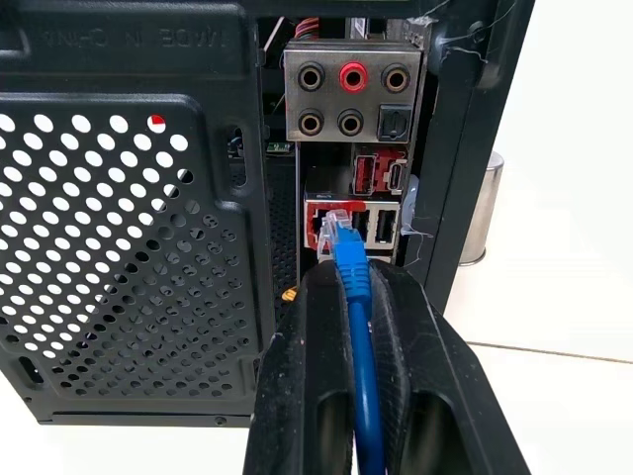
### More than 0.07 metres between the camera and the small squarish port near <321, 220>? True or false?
true

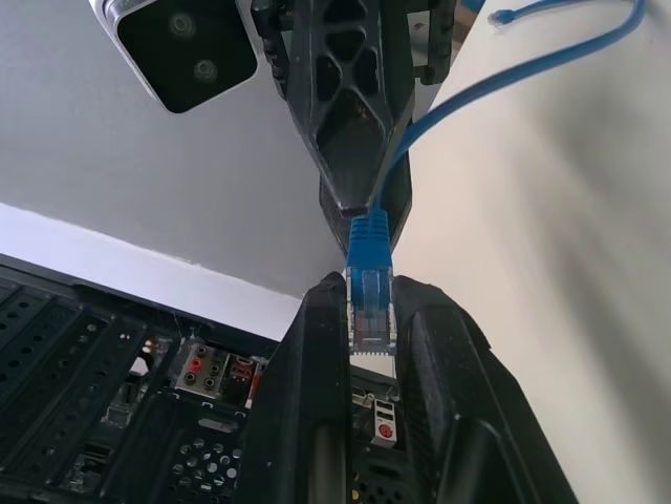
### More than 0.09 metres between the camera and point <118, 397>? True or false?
true

